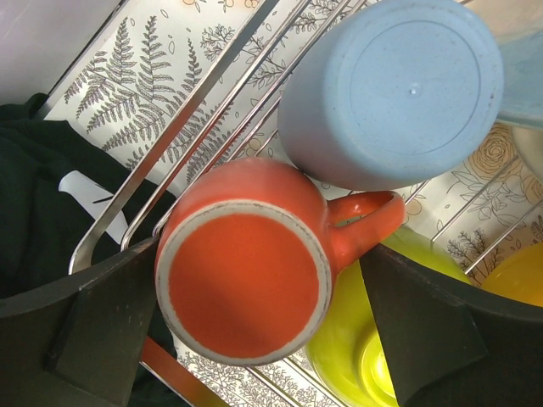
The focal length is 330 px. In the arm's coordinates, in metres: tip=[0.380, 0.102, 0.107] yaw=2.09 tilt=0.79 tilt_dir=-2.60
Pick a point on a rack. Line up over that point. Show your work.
Rack: at (175, 125)
Where the gripper would land: (261, 246)
Gap right in the image ≈ -0.032 m
Gap up in the image ≈ 0.051 m
Image right, in the arm's axes = (cos(yaw), sin(yaw)) = (cos(2.09), sin(2.09)) = (-0.496, 0.868)
Image up, in the arm's axes = (-sin(yaw), cos(yaw)) = (-0.868, -0.496)
Move = gap right * image right + gap up * image up = -0.032 * (-0.496, 0.868) + 0.051 * (-0.868, -0.496) = (-0.028, -0.053) m
Goal = tip + move = (0.380, 0.102) + (-0.028, -0.053) = (0.352, 0.049) m
Length of the move = sqrt((-0.028)^2 + (-0.053)^2) = 0.060 m
Lined up before the move (within 0.02 m)? 0.060 >= 0.02, so no
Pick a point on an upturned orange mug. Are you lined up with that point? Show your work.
Upturned orange mug: at (244, 271)
Where the gripper would land: (261, 246)
Gap right in the image ≈ -0.004 m
Gap up in the image ≈ 0.001 m
Image right, in the arm's axes = (cos(yaw), sin(yaw)) = (cos(2.09), sin(2.09)) = (-0.496, 0.868)
Image up, in the arm's axes = (-sin(yaw), cos(yaw)) = (-0.868, -0.496)
Move = gap right * image right + gap up * image up = -0.004 * (-0.496, 0.868) + 0.001 * (-0.868, -0.496) = (0.001, -0.004) m
Goal = tip + move = (0.380, 0.102) + (0.001, -0.004) = (0.381, 0.098) m
Length of the move = sqrt(0.001^2 + (-0.004)^2) = 0.004 m
Lined up (within 0.02 m)? 0.004 < 0.02, so yes
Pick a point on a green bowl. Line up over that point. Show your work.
Green bowl: at (365, 339)
Where the gripper would land: (261, 246)
Gap right in the image ≈ 0.049 m
Gap up in the image ≈ -0.045 m
Image right, in the arm's axes = (cos(yaw), sin(yaw)) = (cos(2.09), sin(2.09)) = (-0.496, 0.868)
Image up, in the arm's axes = (-sin(yaw), cos(yaw)) = (-0.868, -0.496)
Move = gap right * image right + gap up * image up = 0.049 * (-0.496, 0.868) + (-0.045) * (-0.868, -0.496) = (0.015, 0.065) m
Goal = tip + move = (0.380, 0.102) + (0.015, 0.065) = (0.395, 0.167) m
Length of the move = sqrt(0.015^2 + 0.065^2) = 0.067 m
Lined up before the move (within 0.02 m)? 0.067 >= 0.02, so no
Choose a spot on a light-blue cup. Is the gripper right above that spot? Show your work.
Light-blue cup: at (390, 85)
Where the gripper would land: (261, 246)
Gap right in the image ≈ 0.037 m
Gap up in the image ≈ 0.057 m
Image right, in the arm's axes = (cos(yaw), sin(yaw)) = (cos(2.09), sin(2.09)) = (-0.496, 0.868)
Image up, in the arm's axes = (-sin(yaw), cos(yaw)) = (-0.868, -0.496)
Move = gap right * image right + gap up * image up = 0.037 * (-0.496, 0.868) + 0.057 * (-0.868, -0.496) = (-0.068, 0.004) m
Goal = tip + move = (0.380, 0.102) + (-0.068, 0.004) = (0.312, 0.106) m
Length of the move = sqrt((-0.068)^2 + 0.004^2) = 0.068 m
Lined up (within 0.02 m)? 0.068 >= 0.02, so no
